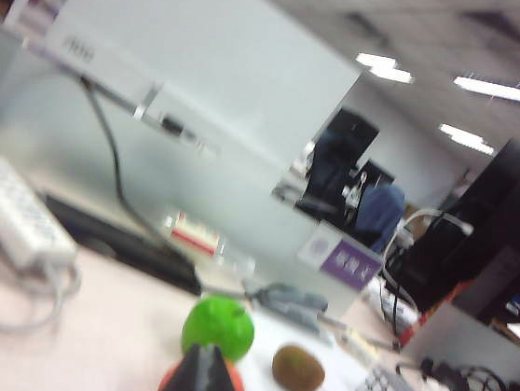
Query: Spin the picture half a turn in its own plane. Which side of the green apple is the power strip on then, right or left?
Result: right
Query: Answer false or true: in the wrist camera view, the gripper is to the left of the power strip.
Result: false
